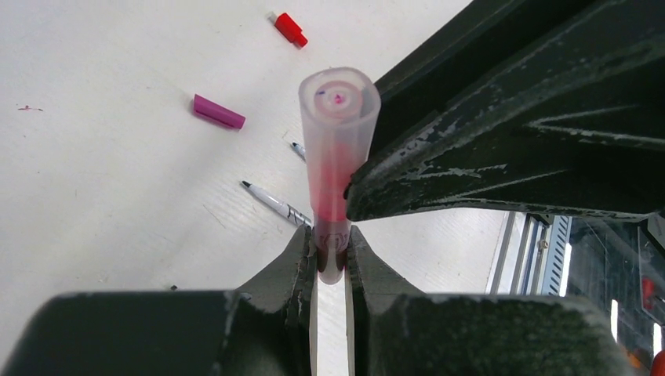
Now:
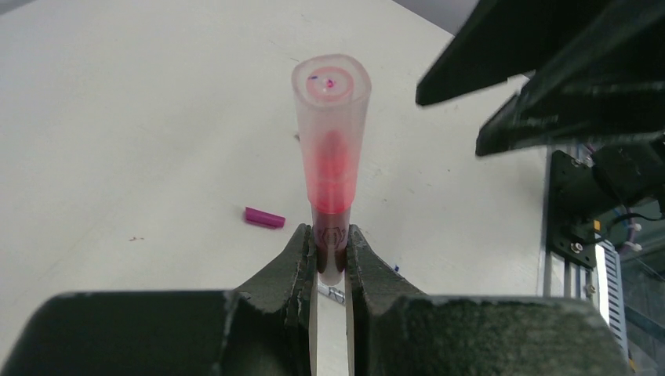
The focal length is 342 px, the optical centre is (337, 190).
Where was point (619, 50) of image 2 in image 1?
moved
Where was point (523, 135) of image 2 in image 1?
moved
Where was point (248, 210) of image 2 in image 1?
[197, 98]
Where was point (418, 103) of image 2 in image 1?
moved
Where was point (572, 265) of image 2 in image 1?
[532, 219]
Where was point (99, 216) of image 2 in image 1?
out of view
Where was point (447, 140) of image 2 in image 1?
hidden
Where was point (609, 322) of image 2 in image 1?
[552, 276]
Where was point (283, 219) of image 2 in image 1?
[243, 119]
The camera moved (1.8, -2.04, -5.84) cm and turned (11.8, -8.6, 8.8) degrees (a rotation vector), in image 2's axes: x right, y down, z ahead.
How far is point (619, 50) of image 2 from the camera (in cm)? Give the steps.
Same point in image 1: it moved, so can't triangulate
Estimated depth ≈ 12.1 cm
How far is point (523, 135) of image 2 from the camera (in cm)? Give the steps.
Same point in image 1: it moved, so can't triangulate
Estimated depth ≈ 13.9 cm
